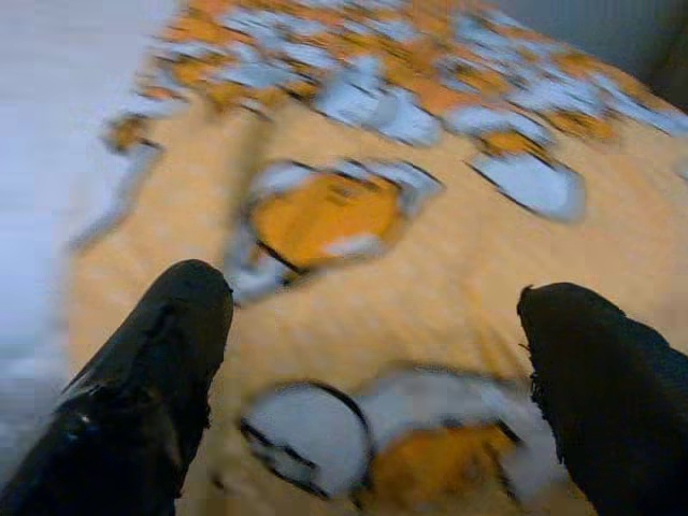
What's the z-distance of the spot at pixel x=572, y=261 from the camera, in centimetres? 38.7 centimeters
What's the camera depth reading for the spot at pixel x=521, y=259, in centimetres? 37.3 centimeters
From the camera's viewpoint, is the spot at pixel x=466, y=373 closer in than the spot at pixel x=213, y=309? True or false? false
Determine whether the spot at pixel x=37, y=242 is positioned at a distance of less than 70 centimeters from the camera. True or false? true
